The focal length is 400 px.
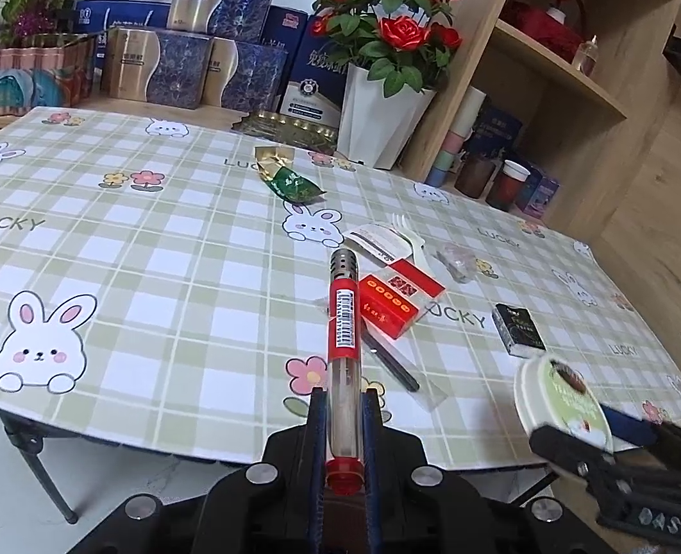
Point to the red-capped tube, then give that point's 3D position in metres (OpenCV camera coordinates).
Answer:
(344, 357), at (0.001, 0.025, 0.122)

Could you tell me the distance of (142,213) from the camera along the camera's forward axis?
363 millimetres

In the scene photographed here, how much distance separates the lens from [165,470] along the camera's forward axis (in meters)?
0.610

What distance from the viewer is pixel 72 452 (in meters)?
0.553

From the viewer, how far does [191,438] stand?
0.207m

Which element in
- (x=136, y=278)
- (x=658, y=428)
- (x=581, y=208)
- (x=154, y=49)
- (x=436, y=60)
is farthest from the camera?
(x=581, y=208)

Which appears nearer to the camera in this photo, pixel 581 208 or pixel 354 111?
pixel 354 111

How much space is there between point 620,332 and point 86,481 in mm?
964

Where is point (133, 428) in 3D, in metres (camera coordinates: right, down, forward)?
(-0.121, 0.087, 0.196)

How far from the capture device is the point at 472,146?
3.276ft

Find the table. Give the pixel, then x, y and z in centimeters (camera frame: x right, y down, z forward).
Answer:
[151, 269], at (-15.9, -0.8, 30.7)

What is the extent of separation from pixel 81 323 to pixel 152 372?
6.9cm

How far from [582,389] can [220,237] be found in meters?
0.339

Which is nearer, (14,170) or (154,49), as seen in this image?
(14,170)

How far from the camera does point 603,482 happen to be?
130mm

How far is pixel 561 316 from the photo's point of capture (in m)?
0.495

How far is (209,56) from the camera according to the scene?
726 millimetres

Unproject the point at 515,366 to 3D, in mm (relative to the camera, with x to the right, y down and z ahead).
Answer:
(179, 89, 367)
